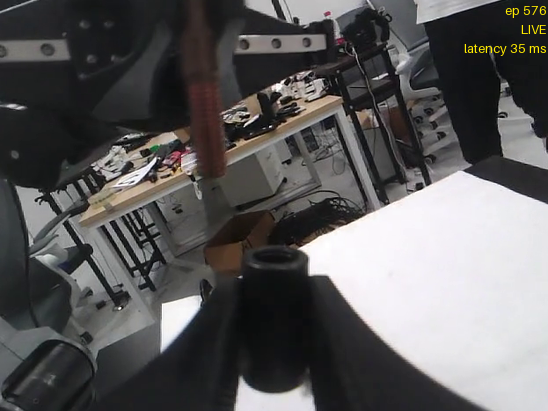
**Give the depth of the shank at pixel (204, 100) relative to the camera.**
Around 0.12m.

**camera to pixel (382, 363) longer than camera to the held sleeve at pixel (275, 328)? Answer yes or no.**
No.

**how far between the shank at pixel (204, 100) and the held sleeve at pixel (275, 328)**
Around 0.07m.

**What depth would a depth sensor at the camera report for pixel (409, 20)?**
Around 2.37m.

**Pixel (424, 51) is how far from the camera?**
Around 2.34m.

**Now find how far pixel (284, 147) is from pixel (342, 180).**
Around 0.87m.

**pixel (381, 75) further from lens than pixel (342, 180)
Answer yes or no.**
No.

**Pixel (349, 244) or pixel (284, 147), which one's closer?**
Pixel (349, 244).

